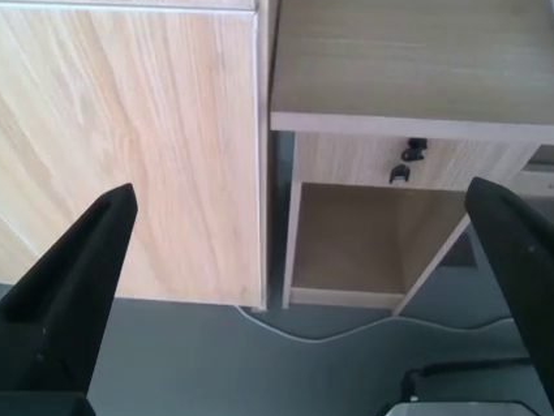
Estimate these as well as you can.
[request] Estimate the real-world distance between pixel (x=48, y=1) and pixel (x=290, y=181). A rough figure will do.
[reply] About 428 millimeters.
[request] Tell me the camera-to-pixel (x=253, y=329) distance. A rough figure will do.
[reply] About 1083 millimeters.
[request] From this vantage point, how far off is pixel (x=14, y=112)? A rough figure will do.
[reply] About 518 millimeters.
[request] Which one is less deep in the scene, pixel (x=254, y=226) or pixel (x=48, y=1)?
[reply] Pixel (x=48, y=1).
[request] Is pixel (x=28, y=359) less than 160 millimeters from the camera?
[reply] Yes.
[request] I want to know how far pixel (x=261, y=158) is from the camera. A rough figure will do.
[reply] About 567 millimeters.
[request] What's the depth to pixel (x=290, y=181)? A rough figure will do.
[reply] About 724 millimeters.
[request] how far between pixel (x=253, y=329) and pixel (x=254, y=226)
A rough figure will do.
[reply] About 460 millimeters.
